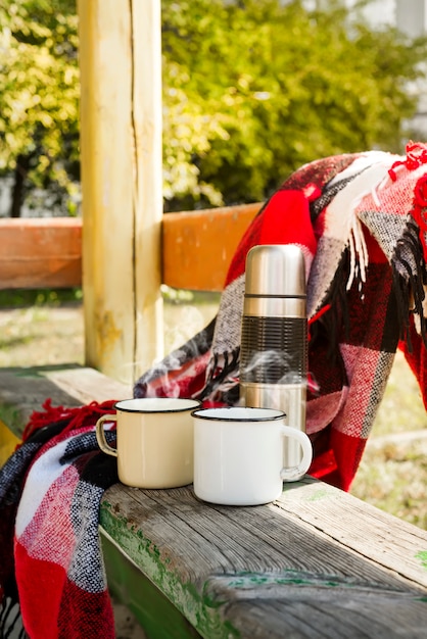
the white enamel mug @ [243, 454] est. width (meters) = 0.1
direct distance the white enamel mug @ [243, 454]–the thermos lid @ [275, 271] (meters) = 0.2
